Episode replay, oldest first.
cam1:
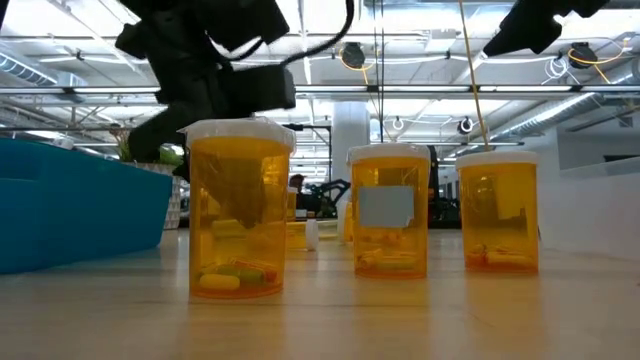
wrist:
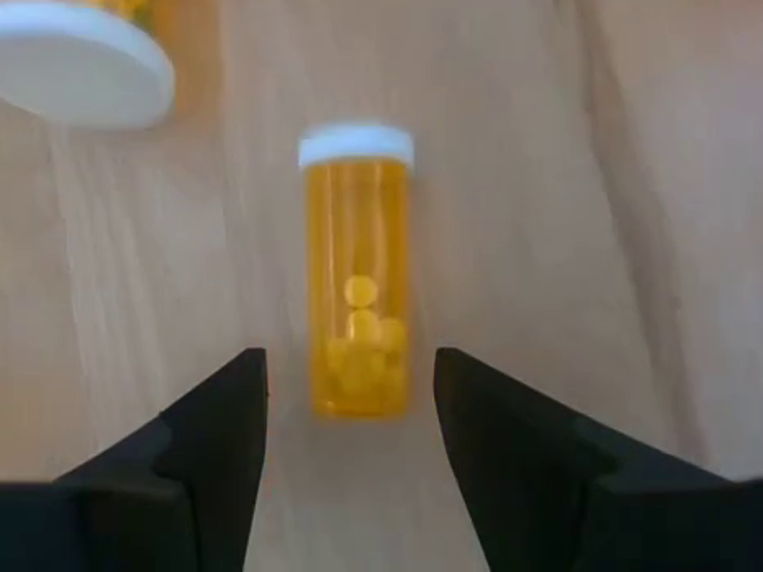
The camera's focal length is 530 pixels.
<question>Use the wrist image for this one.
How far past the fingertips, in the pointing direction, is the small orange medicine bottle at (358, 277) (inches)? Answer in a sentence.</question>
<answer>I'd say 0.4 in.</answer>
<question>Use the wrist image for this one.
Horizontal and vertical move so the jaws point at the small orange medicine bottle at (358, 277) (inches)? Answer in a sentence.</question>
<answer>You'd go 0.0 in to the right and 0.7 in up.</answer>
